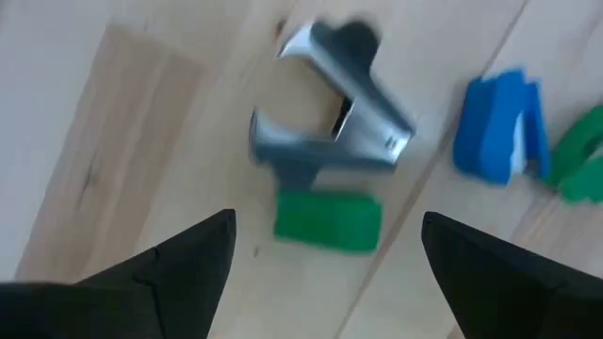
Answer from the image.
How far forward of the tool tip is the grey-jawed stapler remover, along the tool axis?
0.6 cm
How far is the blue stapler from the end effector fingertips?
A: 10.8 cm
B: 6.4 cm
B
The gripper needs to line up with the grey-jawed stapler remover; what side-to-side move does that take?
1.1 cm to the right
